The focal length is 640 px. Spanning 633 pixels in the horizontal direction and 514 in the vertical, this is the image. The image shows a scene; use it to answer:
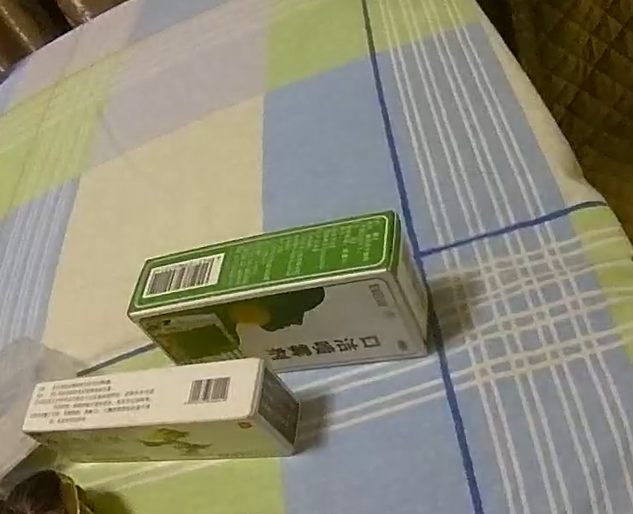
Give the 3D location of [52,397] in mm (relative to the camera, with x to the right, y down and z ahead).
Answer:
(-122, 60, 277)

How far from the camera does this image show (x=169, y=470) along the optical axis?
0.893 ft

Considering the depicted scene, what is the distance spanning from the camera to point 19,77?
24.84 inches

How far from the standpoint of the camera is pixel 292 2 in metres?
0.493

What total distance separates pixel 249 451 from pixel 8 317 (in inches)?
8.70

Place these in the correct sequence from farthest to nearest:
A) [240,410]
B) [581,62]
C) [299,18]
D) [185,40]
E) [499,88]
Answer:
1. [581,62]
2. [185,40]
3. [299,18]
4. [499,88]
5. [240,410]

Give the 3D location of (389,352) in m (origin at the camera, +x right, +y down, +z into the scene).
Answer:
(0.030, 0.039, 0.262)

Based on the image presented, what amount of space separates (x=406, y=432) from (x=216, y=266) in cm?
10.0

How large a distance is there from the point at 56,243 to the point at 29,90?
26.6 centimetres

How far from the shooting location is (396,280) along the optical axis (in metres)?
0.230

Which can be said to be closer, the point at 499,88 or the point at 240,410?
the point at 240,410

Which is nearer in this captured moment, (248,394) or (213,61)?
(248,394)

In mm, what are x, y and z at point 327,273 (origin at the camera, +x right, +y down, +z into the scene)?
(4, 6, 235)

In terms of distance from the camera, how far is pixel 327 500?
0.779 ft

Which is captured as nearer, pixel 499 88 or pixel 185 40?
pixel 499 88

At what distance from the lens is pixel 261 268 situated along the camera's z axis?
25.0 cm

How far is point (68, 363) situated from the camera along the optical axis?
337 millimetres

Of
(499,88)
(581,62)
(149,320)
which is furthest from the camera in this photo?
(581,62)

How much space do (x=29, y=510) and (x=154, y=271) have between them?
11.7 cm

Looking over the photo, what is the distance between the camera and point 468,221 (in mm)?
296

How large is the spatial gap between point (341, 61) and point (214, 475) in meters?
0.274

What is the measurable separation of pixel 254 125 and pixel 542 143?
0.585 feet

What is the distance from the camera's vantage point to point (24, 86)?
1.995ft
